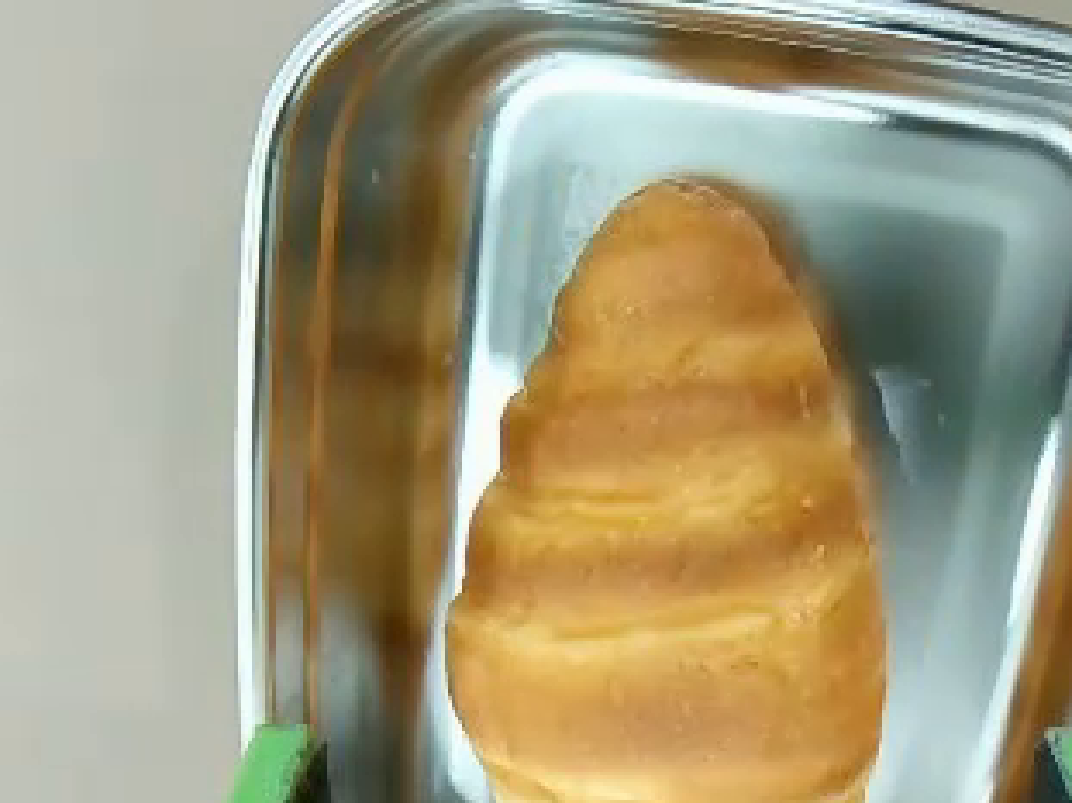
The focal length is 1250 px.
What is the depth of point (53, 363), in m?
0.220
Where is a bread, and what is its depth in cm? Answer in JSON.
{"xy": [670, 580], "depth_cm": 16.8}
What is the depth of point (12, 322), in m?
0.219
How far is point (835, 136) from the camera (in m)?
0.183
